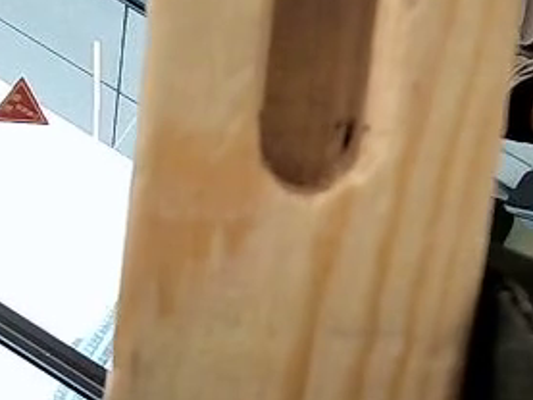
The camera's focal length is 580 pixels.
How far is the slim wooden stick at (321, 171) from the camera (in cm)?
7.0
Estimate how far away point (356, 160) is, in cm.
6.9
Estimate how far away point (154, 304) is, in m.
0.069
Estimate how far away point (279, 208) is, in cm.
6.7
